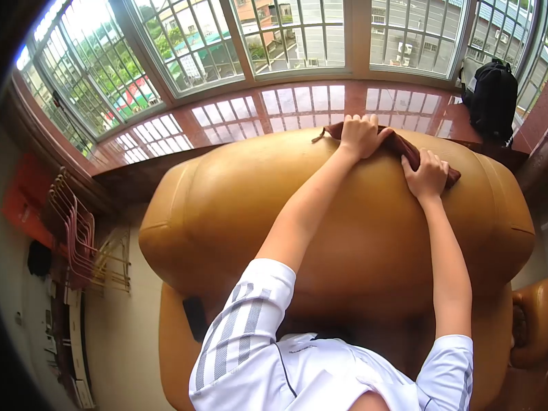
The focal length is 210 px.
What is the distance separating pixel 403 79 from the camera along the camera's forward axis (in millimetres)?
983

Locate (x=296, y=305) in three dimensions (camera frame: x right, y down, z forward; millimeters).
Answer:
(55, 272, 531)

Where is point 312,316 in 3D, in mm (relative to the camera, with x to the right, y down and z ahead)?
(100, 317, 537)

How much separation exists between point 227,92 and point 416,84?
1.315 meters

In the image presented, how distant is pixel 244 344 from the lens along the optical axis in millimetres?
154

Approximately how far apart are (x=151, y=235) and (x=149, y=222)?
41 millimetres

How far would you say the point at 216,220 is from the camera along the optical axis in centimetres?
44.6

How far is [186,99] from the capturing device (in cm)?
142.5

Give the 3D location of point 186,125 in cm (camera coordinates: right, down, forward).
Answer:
(-81.7, -71.7, 170.7)

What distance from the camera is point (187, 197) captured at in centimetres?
50.9

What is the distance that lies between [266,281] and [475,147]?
50.48 inches

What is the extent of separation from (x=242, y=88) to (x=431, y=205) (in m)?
1.386

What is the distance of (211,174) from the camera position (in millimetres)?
496

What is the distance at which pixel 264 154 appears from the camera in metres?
0.449

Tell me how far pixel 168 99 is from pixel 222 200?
4.957 feet

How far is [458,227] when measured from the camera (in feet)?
1.012

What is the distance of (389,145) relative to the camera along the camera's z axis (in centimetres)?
37.3
